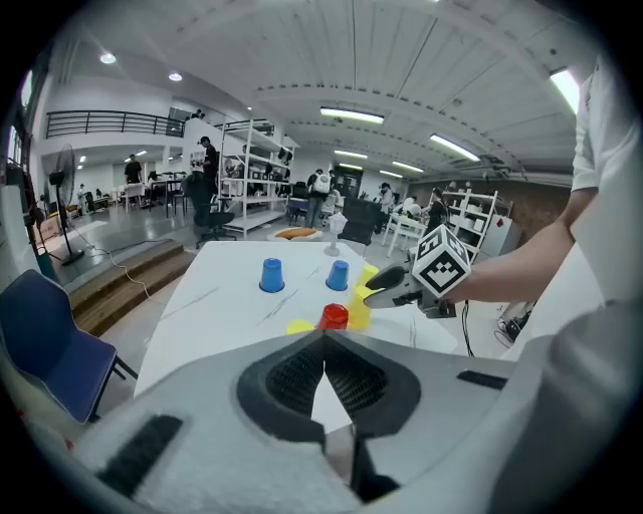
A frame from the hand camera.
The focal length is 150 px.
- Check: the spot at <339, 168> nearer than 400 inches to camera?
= Yes.
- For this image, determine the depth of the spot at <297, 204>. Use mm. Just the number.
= 3494
